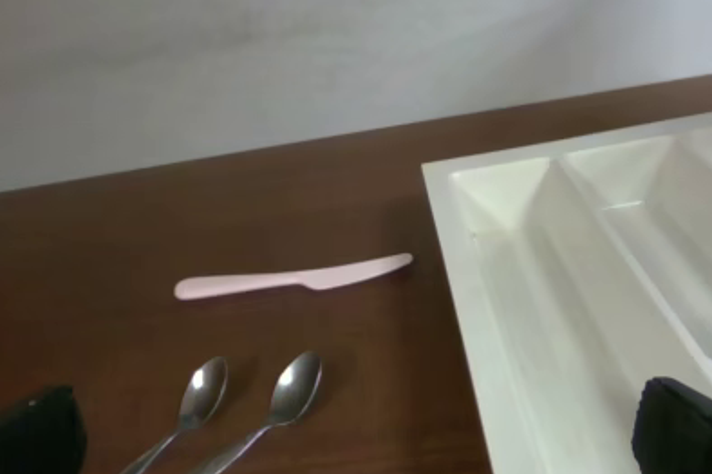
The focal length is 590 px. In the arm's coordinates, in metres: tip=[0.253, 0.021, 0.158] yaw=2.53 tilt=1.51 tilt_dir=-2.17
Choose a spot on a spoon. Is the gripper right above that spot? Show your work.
Spoon: pixel (299, 379)
Going straight down, the gripper lands: below the image
Offset right in the image ≈ -0.062 m
Offset up in the image ≈ 0.162 m
Image right, in the arm's axes = (cos(yaw), sin(yaw)) = (cos(2.53), sin(2.53)) = (-0.819, 0.574)
Image up, in the arm's axes = (-sin(yaw), cos(yaw)) = (-0.574, -0.819)
Move = offset right × image right + offset up × image up = -0.062 × (-0.819, 0.574) + 0.162 × (-0.574, -0.819) = (-0.042, -0.168) m
New position = tip + move = (0.253, 0.021) + (-0.042, -0.168) = (0.211, -0.147) m
Length of the move = √((-0.042)² + (-0.168)²) = 0.173 m
Lined up (within 0.02 m)? 0.173 ≥ 0.02, so no
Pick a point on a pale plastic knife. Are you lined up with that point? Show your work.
Pale plastic knife: pixel (331, 277)
Going straight down, the gripper lands: below the image
Offset right in the image ≈ -0.052 m
Offset up in the image ≈ 0.266 m
Image right, in the arm's axes = (cos(yaw), sin(yaw)) = (cos(2.53), sin(2.53)) = (-0.819, 0.574)
Image up, in the arm's axes = (-sin(yaw), cos(yaw)) = (-0.574, -0.819)
Move = offset right × image right + offset up × image up = -0.052 × (-0.819, 0.574) + 0.266 × (-0.574, -0.819) = (-0.110, -0.248) m
New position = tip + move = (0.253, 0.021) + (-0.110, -0.248) = (0.143, -0.227) m
Length of the move = √((-0.110)² + (-0.248)²) = 0.271 m
Lined up (within 0.02 m)? 0.271 ≥ 0.02, so no
